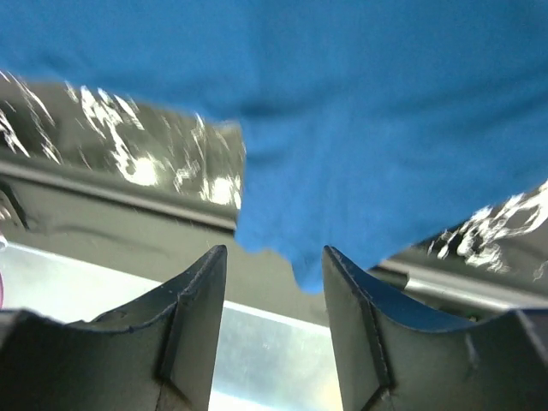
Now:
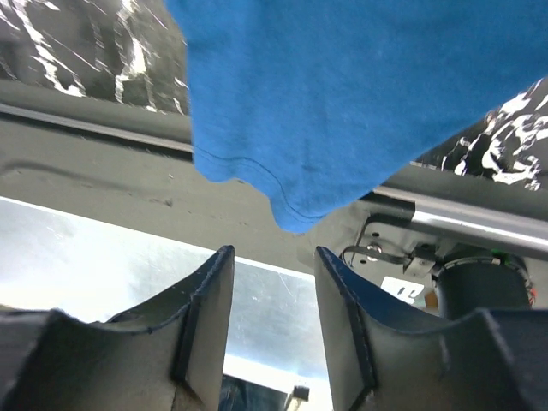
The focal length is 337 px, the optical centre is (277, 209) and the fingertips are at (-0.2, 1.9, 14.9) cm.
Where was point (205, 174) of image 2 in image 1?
[244, 246]
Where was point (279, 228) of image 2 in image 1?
[297, 289]
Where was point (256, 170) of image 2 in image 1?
[283, 243]
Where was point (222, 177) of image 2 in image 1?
[256, 249]
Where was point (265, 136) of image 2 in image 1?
[295, 221]
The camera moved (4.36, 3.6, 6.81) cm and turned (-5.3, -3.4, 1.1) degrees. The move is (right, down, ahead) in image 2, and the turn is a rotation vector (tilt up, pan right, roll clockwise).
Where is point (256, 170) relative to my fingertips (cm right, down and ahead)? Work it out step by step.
Same point in image 1: (283, 243)
Lens distortion: small
With the camera's turn undone = (283, 243) rotated by (5.3, 3.4, -1.1) degrees = (303, 211)
Parallax in x = 303 - 256 = 47 px
Pixels from centre = 303 - 277 = 26 px
Depth = (focal length × move right - pixels from centre × move ahead) / parallax = (337 × 4.36 - 26 × 6.81) / 47 = (1469.32 - 177.06) / 47 = 1292.26 / 47 = 27.5 cm
Right of the camera = (x - centre x) × depth / focal length = (256 - 277) × 27.5 / 337 = -1.7 cm
Down from the camera = (y - centre y) × depth / focal length = (170 - 209) × 27.5 / 337 = -3.2 cm
From the fingertips = (right, down, depth) - fingertips = (-1.7, -3.2, 27.5) - (-0.2, 1.9, 14.9) = (-1.5, -5.1, 12.6) cm
Between the fingers? no
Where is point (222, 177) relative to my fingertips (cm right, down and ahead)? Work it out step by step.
Same point in image 1: (256, 249)
Lens distortion: small
With the camera's turn undone = (256, 249) rotated by (5.3, 3.4, -1.1) degrees = (277, 218)
Parallax in x = 277 - 222 = 55 px
Pixels from centre = 277 - 277 = 0 px
Depth = (focal length × move right - pixels from centre × move ahead) / parallax = (337 × 4.36 - 0 × 6.81) / 55 = (1469.32 - 0) / 55 = 1469.32 / 55 = 26.7 cm
Right of the camera = (x - centre x) × depth / focal length = (222 - 277) × 26.7 / 337 = -4.4 cm
Down from the camera = (y - centre y) × depth / focal length = (177 - 209) × 26.7 / 337 = -2.5 cm
From the fingertips = (right, down, depth) - fingertips = (-4.4, -2.5, 26.7) - (-0.2, 1.9, 14.9) = (-4.2, -4.4, 11.8) cm
Between the fingers? no
